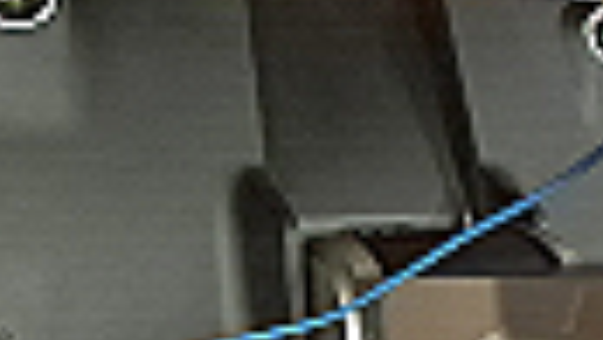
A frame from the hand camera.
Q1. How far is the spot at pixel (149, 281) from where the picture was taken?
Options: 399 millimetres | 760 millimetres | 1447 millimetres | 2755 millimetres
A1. 399 millimetres

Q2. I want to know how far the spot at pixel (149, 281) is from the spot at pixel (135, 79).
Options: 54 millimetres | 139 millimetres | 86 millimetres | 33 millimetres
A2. 139 millimetres

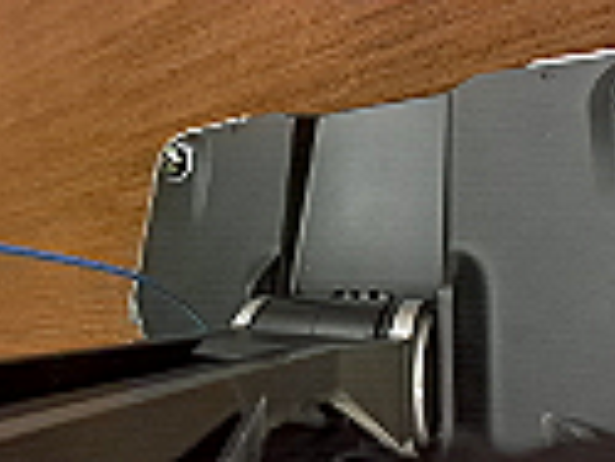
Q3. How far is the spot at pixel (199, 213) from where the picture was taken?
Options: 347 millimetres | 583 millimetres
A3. 583 millimetres

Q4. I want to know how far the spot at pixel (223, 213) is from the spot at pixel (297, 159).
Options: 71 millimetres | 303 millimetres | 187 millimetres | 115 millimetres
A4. 115 millimetres

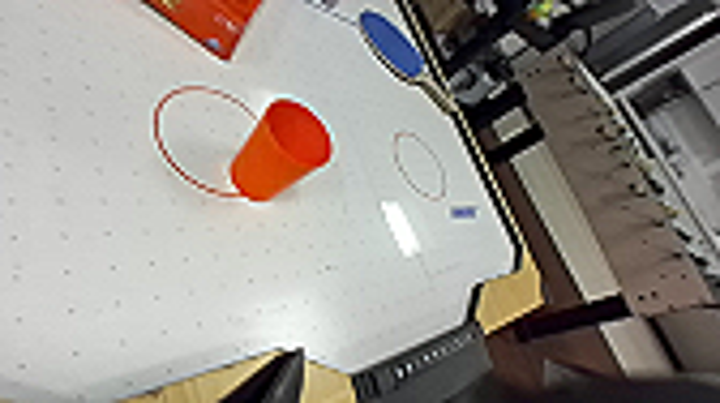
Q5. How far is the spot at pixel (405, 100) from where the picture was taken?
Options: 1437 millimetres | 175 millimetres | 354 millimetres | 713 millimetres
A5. 713 millimetres

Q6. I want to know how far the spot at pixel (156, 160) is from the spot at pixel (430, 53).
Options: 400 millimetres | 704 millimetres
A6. 704 millimetres

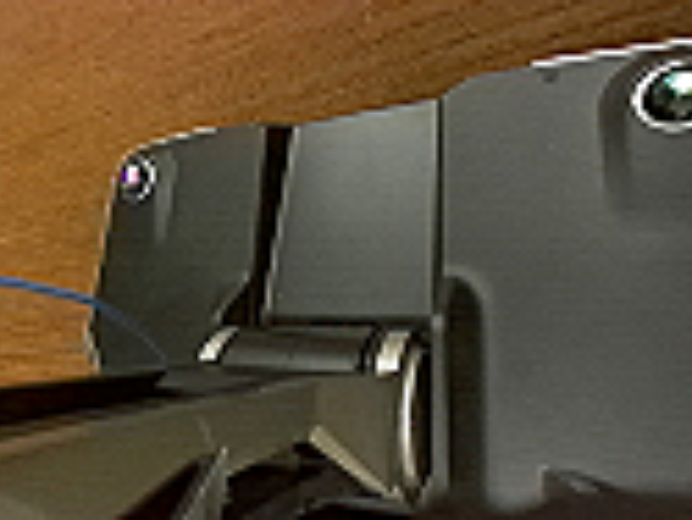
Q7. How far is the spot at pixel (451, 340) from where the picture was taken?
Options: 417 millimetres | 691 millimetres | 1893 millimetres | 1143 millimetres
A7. 417 millimetres

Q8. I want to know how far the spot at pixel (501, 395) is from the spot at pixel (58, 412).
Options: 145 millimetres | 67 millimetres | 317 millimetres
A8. 317 millimetres

